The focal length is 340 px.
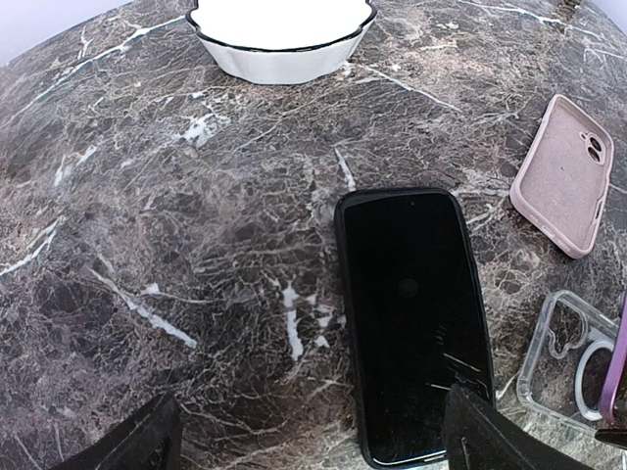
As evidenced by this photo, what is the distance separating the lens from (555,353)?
0.162 meters

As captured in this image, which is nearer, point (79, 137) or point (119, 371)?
point (119, 371)

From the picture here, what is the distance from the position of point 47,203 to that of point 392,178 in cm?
24.5

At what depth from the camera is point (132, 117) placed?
222 mm

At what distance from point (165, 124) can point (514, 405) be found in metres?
0.294

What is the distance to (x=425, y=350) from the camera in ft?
0.513

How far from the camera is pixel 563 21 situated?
302mm

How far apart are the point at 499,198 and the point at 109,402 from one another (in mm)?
274

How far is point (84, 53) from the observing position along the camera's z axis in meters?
0.258

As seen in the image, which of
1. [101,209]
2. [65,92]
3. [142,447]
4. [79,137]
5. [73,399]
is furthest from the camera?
[65,92]

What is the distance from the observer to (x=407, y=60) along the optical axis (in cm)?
24.4

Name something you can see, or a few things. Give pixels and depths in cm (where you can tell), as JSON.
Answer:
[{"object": "black phone", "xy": [411, 313], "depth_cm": 16.3}, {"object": "clear case", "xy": [573, 357]}, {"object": "pink case", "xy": [563, 176], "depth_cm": 20.3}]

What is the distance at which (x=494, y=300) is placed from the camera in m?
0.176

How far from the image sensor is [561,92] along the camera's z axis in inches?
9.59

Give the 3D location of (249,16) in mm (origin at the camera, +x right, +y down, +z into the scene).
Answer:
(-48, -189, 243)

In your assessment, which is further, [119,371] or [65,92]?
[65,92]

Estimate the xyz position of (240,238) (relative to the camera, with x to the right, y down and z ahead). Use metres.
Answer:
(-0.037, 0.001, 0.189)

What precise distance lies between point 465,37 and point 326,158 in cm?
20.9
